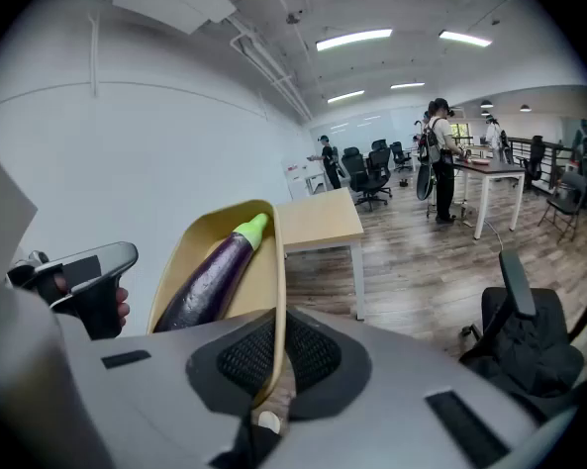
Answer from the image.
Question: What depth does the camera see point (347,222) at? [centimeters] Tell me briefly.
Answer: The range from the camera to point (347,222) is 73.7 centimeters.

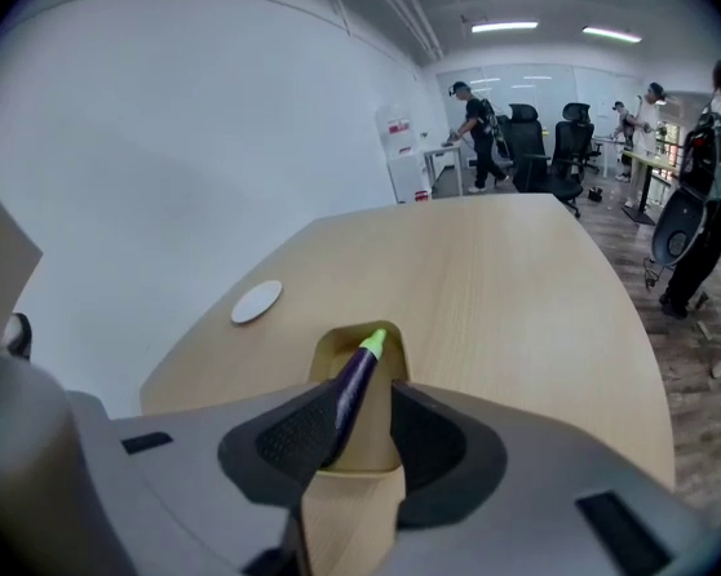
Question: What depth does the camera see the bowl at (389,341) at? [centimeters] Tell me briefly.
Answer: The range from the camera to the bowl at (389,341) is 24.8 centimeters.

